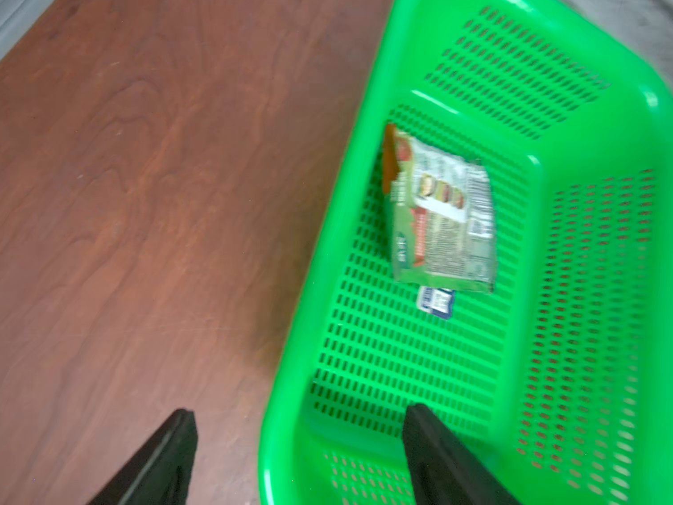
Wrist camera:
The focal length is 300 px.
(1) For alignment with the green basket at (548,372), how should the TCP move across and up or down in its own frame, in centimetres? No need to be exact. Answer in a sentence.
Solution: The in-plane displacement from the gripper axis to the green basket at (548,372) amounts to 21 cm right and 12 cm down.
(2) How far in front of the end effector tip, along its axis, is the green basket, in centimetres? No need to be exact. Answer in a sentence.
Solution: To be level with the green basket, the gripper must still advance 12 cm.
